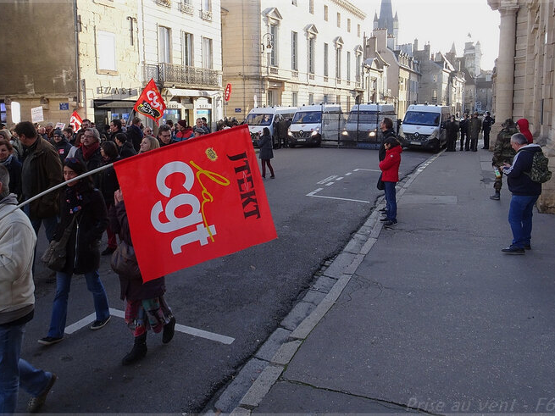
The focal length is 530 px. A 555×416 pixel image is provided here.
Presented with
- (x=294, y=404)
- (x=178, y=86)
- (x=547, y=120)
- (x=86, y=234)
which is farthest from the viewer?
(x=178, y=86)

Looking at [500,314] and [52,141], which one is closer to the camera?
[500,314]

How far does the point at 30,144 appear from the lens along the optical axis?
6347 mm

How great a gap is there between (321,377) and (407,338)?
3.69ft

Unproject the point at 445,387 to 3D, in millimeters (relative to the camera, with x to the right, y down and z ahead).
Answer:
(1272, 1365, 4079)

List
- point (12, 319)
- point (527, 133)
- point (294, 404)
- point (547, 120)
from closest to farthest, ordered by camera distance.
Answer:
point (12, 319) → point (294, 404) → point (527, 133) → point (547, 120)

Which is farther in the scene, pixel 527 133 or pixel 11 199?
pixel 527 133

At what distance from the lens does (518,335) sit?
16.4ft

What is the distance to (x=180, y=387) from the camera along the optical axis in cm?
416

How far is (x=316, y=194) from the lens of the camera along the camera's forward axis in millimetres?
13246

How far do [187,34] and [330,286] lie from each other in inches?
1115

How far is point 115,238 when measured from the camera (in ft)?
26.2

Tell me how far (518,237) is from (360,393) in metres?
4.81

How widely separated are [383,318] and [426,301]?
0.75m

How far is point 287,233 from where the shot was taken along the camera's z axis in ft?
30.4

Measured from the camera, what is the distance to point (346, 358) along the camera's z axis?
4571 millimetres

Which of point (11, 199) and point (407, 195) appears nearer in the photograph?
point (11, 199)

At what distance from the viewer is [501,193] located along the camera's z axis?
43.3 ft

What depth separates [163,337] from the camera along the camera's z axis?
15.9 feet

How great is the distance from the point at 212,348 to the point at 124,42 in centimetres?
2430

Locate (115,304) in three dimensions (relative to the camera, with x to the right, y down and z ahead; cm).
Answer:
(-182, 109, 588)

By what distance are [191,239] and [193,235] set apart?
0.13ft

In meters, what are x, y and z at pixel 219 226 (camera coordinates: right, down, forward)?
(-0.46, 0.15, 4.23)
